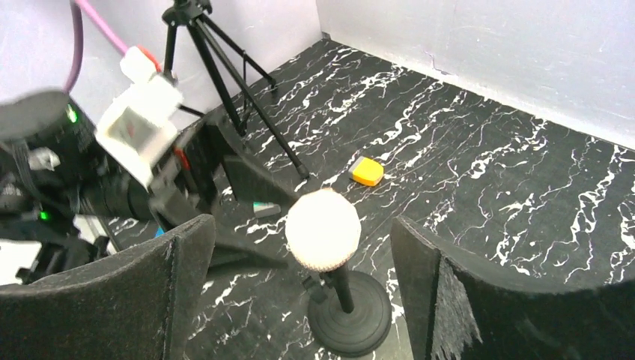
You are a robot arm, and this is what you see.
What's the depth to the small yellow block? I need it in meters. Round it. 0.56 meters
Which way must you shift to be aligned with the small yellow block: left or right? Right
